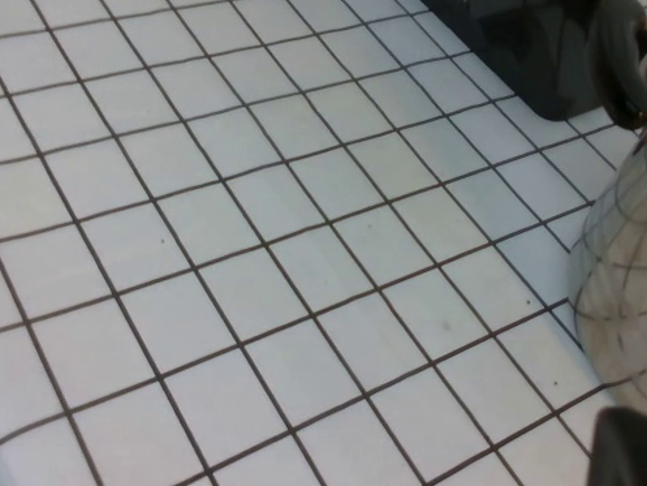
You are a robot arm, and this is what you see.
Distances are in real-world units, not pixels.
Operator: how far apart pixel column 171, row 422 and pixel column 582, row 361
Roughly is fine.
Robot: approximately 206 millimetres
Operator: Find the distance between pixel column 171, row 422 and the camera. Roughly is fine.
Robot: approximately 332 millimetres
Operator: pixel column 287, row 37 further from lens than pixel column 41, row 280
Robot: yes
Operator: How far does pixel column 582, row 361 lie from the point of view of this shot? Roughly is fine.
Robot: approximately 397 millimetres
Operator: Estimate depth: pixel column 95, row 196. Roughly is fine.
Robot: approximately 397 millimetres
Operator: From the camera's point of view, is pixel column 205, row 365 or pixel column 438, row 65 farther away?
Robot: pixel column 438, row 65
